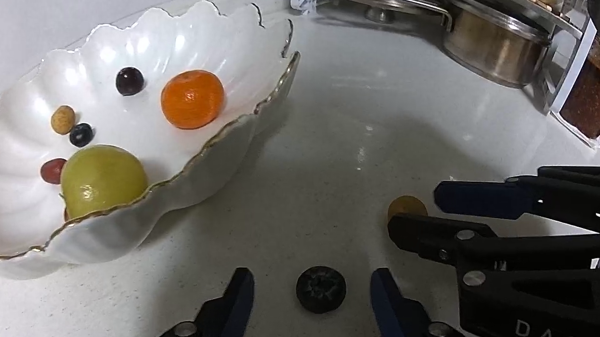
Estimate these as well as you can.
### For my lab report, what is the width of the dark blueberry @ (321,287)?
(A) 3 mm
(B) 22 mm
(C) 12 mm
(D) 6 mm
(B)

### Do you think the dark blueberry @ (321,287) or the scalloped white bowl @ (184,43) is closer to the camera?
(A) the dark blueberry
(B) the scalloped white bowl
(A)

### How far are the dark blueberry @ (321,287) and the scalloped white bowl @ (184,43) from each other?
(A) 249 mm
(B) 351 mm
(A)

